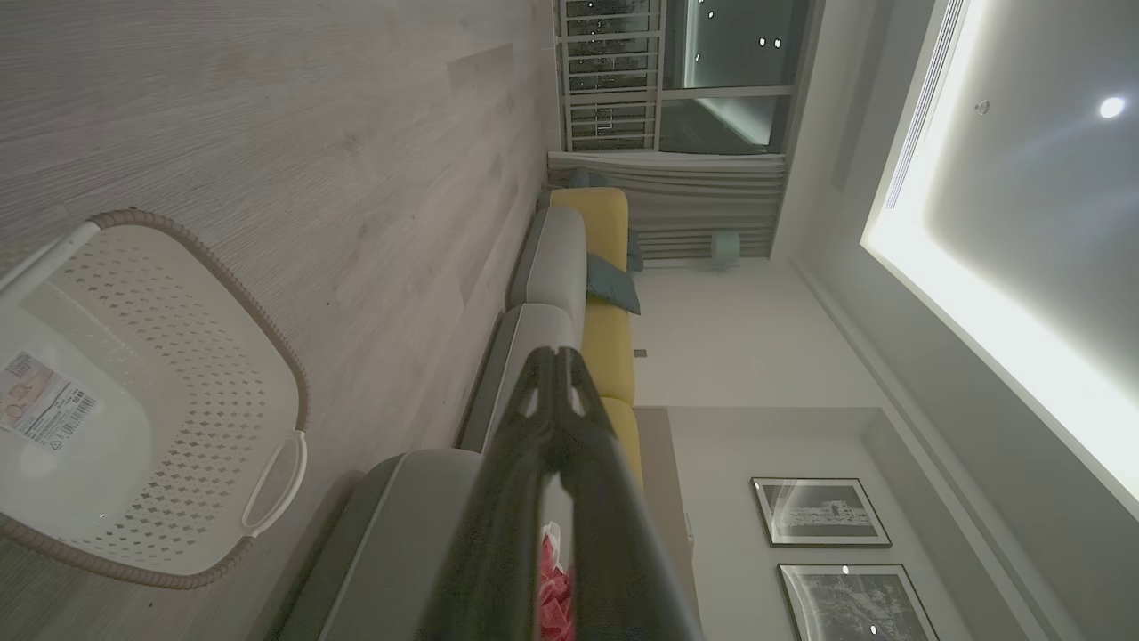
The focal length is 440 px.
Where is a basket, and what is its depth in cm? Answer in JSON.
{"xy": [156, 408], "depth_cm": 46.1}
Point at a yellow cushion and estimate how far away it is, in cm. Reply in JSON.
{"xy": [599, 201], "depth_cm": 335.6}
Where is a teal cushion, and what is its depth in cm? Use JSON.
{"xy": [607, 281], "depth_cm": 321.2}
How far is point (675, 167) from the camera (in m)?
4.094
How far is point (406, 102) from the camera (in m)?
1.132
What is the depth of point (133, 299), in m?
0.392
